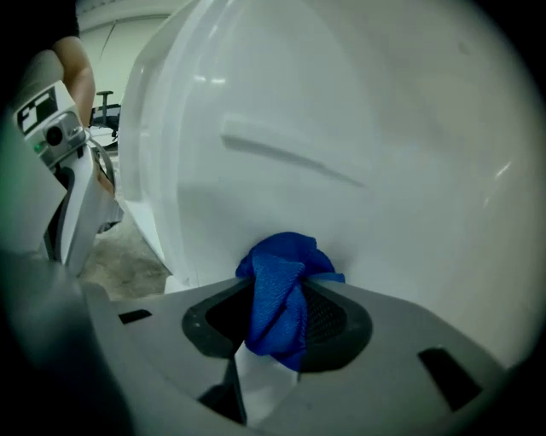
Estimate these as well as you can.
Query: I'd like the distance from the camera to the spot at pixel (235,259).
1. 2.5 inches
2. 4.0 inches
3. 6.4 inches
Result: 2
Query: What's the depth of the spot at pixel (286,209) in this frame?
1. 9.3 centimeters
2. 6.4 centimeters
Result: 1
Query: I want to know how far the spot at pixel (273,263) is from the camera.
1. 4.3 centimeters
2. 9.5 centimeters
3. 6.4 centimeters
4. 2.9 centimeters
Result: 2
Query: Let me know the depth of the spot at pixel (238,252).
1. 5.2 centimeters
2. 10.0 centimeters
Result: 2
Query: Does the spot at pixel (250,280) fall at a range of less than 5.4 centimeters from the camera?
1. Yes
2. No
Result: 2
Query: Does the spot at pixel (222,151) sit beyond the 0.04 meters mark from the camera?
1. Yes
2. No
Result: 1
